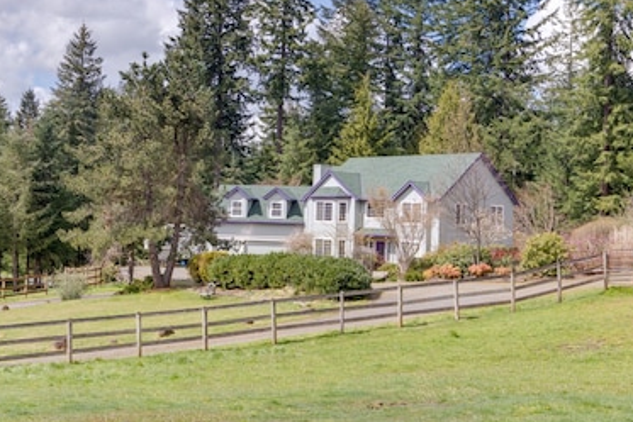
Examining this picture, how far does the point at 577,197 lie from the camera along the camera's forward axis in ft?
174

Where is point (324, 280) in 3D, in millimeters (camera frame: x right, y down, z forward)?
(332, 2888, 33163)

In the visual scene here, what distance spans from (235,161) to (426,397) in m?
59.5

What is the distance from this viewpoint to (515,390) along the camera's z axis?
14.6 metres

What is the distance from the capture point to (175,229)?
4235 cm

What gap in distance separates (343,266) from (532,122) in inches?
1292

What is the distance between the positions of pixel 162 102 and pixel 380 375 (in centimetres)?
2882

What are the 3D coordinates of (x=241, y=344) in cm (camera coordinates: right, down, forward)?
(-201, 361, 2131)

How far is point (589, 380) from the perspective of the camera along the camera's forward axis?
15.7 m

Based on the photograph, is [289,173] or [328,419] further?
[289,173]

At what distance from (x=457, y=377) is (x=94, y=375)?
26.1 ft

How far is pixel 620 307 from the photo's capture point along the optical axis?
23663 millimetres

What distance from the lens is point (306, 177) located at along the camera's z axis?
6545 cm

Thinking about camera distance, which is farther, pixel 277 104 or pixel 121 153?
pixel 277 104

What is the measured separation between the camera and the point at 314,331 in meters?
23.4

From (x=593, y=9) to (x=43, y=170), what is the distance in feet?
127

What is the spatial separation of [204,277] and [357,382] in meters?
26.2

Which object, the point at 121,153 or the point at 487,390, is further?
the point at 121,153

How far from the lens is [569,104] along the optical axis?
56.0m

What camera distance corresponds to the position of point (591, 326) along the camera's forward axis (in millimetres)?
21591

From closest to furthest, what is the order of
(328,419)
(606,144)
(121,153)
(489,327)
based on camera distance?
(328,419), (489,327), (121,153), (606,144)

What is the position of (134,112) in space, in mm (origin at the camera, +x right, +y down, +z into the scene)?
(-9650, -5235, 41805)

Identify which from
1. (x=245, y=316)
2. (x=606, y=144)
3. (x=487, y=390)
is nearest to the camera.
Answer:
(x=487, y=390)
